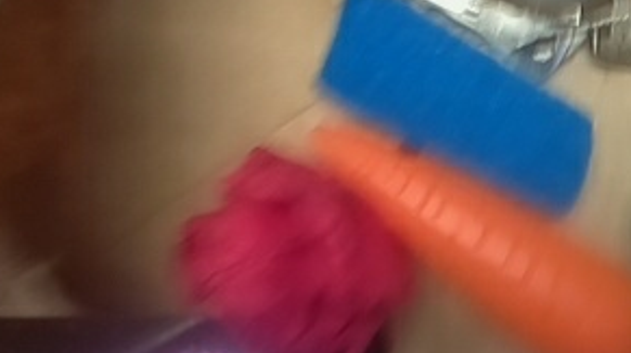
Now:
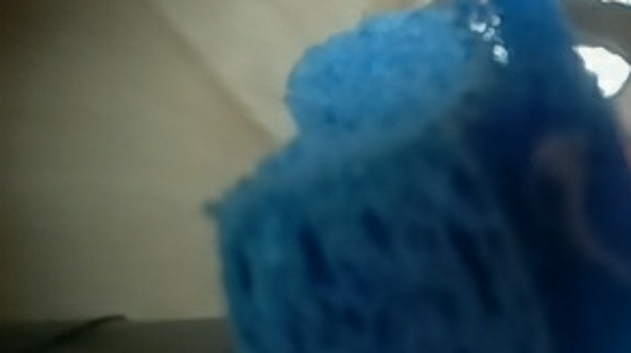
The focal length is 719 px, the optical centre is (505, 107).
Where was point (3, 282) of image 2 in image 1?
[130, 101]
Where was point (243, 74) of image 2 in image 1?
out of view
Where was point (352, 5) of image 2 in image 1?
out of view
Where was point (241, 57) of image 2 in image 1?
out of view
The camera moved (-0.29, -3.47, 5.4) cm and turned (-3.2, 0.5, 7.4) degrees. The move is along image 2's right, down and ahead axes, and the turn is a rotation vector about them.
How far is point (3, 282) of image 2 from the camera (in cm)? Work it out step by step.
In image 1: (130, 101)
Lens distortion: too large to triangulate
Depth by eye ≈ 13.9 cm
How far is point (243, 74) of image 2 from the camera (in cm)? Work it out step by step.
In image 1: out of view, so can't triangulate
Depth by eye ≈ 13.6 cm
